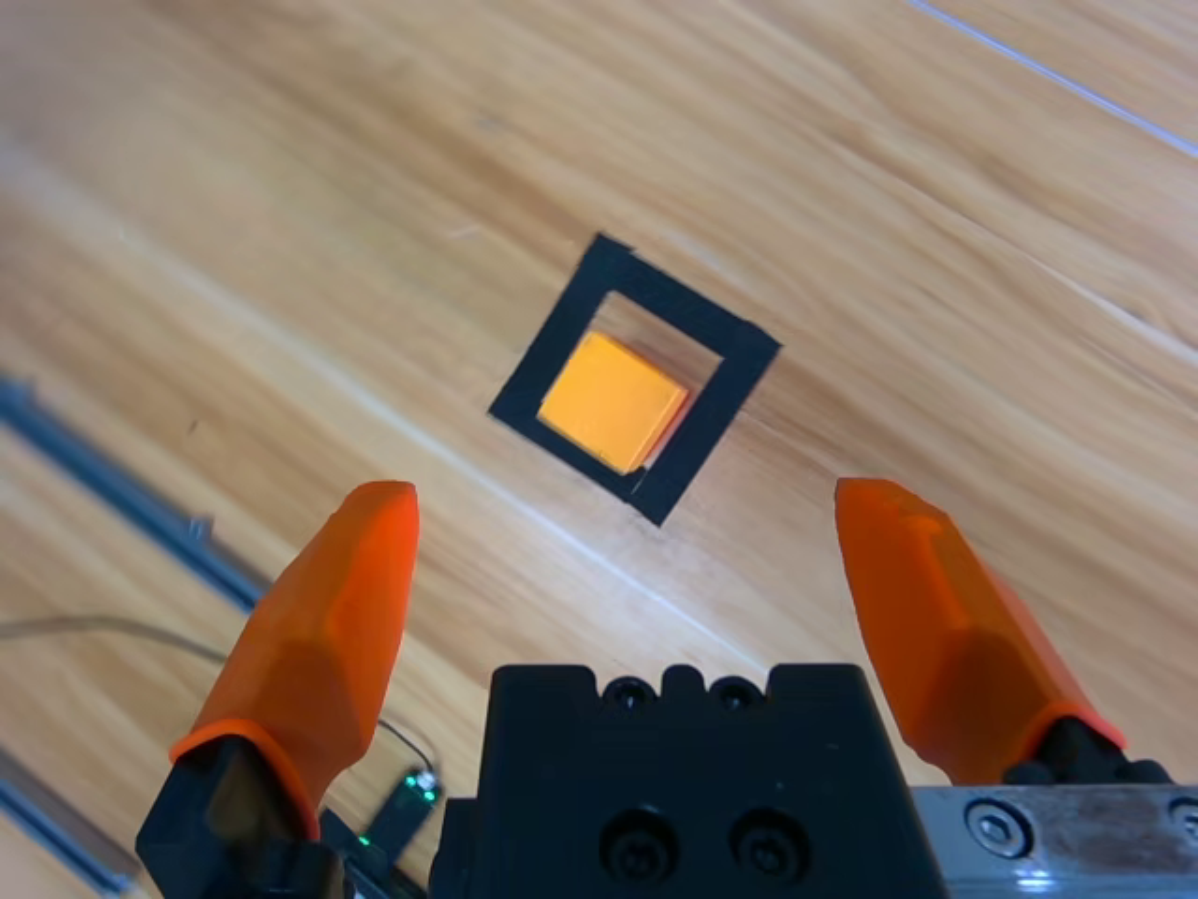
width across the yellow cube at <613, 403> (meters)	0.045
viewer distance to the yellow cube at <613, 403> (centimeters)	27.1
